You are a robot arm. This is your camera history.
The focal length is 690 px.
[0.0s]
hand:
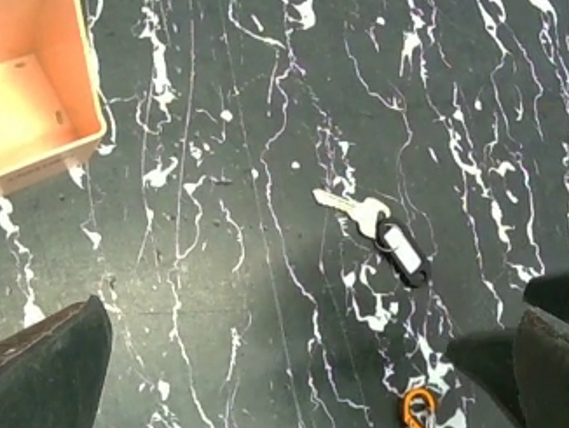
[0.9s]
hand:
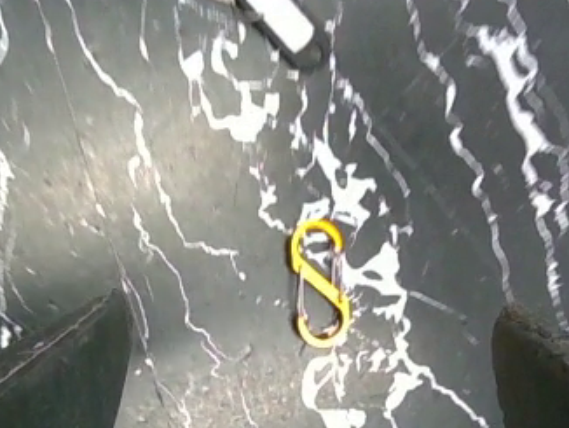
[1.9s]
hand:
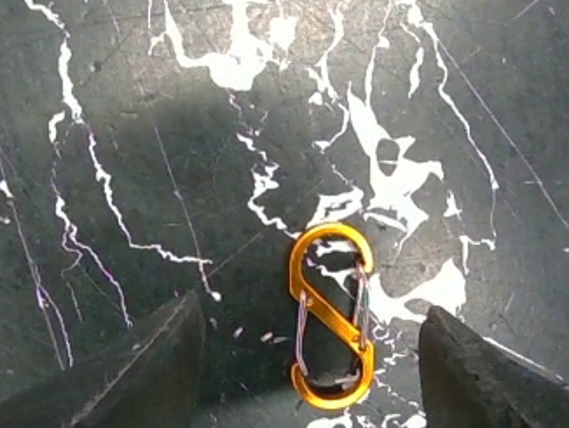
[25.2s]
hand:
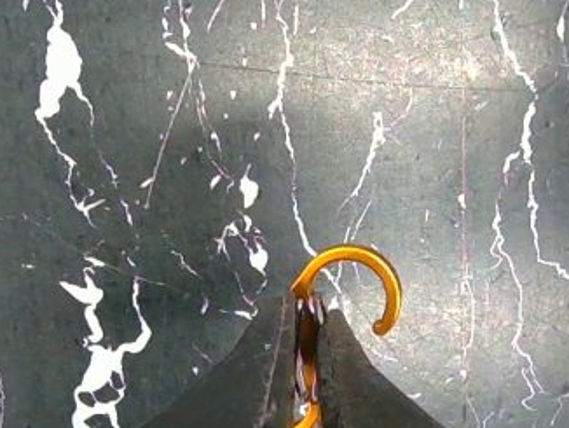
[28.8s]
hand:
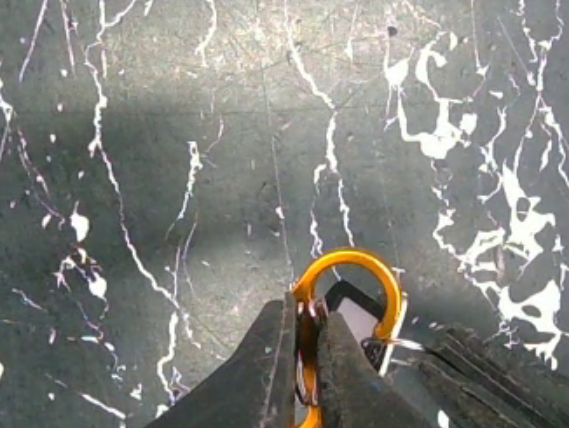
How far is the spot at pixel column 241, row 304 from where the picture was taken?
The spot at pixel column 241, row 304 sits 252 mm from the camera.
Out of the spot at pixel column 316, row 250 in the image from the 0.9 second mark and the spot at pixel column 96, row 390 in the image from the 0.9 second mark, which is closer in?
Comparing the spot at pixel column 316, row 250 in the image from the 0.9 second mark with the spot at pixel column 96, row 390 in the image from the 0.9 second mark, the nearer to the camera is the spot at pixel column 96, row 390 in the image from the 0.9 second mark.
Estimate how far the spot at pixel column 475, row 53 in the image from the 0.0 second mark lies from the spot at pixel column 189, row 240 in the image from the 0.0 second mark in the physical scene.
Measured in 3D, the distance from the spot at pixel column 189, row 240 in the image from the 0.0 second mark to the spot at pixel column 475, row 53 in the image from the 0.0 second mark is 256 mm.
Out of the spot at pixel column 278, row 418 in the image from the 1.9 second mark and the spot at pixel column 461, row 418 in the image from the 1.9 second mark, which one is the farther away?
Of the spot at pixel column 278, row 418 in the image from the 1.9 second mark and the spot at pixel column 461, row 418 in the image from the 1.9 second mark, the one sitting further away is the spot at pixel column 278, row 418 in the image from the 1.9 second mark.
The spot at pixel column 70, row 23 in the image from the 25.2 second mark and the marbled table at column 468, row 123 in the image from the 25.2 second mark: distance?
A string stretched from the spot at pixel column 70, row 23 in the image from the 25.2 second mark to the marbled table at column 468, row 123 in the image from the 25.2 second mark would measure 128 mm.
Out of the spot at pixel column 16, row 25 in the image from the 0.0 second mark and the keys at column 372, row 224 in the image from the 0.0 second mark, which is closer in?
Of the keys at column 372, row 224 in the image from the 0.0 second mark and the spot at pixel column 16, row 25 in the image from the 0.0 second mark, the one nearer the lens is the spot at pixel column 16, row 25 in the image from the 0.0 second mark.
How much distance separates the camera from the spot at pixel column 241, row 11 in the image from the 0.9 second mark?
The distance from the camera to the spot at pixel column 241, row 11 in the image from the 0.9 second mark is 274 mm.
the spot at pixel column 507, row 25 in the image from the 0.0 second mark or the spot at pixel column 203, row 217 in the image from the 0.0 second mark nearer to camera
Of the spot at pixel column 507, row 25 in the image from the 0.0 second mark and the spot at pixel column 203, row 217 in the image from the 0.0 second mark, the one in front from the camera's view is the spot at pixel column 203, row 217 in the image from the 0.0 second mark.
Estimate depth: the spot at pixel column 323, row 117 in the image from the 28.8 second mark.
The photo places the spot at pixel column 323, row 117 in the image from the 28.8 second mark at a depth of 247 mm.
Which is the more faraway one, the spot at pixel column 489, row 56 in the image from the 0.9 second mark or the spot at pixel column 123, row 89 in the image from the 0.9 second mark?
Between the spot at pixel column 489, row 56 in the image from the 0.9 second mark and the spot at pixel column 123, row 89 in the image from the 0.9 second mark, the greater distance from the camera belongs to the spot at pixel column 489, row 56 in the image from the 0.9 second mark.
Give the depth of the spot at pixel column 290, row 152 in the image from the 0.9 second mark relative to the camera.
In camera coordinates, the spot at pixel column 290, row 152 in the image from the 0.9 second mark has a depth of 279 mm.
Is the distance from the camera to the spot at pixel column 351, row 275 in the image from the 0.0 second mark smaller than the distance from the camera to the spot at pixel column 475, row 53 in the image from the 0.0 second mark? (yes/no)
yes
